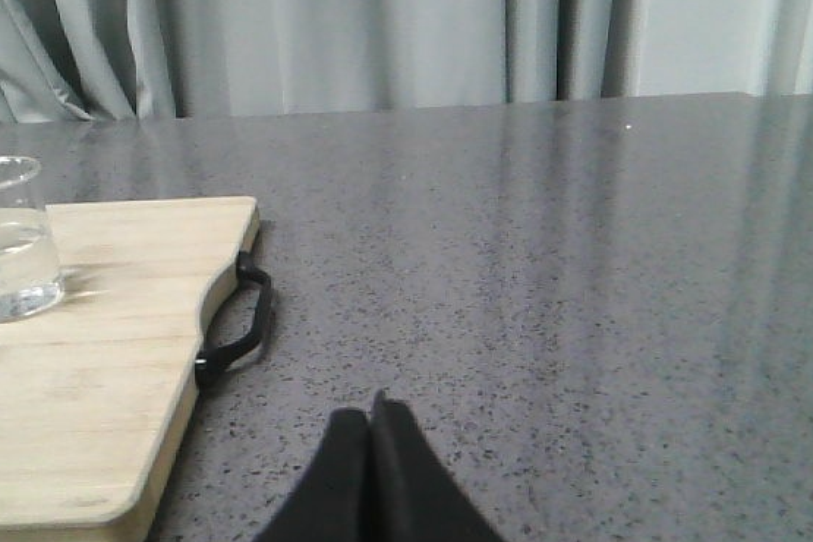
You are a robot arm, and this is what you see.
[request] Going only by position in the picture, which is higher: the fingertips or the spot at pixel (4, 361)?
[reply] the spot at pixel (4, 361)
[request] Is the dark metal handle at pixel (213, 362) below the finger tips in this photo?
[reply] no
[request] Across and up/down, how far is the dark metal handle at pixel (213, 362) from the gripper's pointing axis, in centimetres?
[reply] left 6.3 cm; down 6.6 cm
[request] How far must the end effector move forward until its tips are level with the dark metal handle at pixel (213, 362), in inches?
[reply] 6.1 in
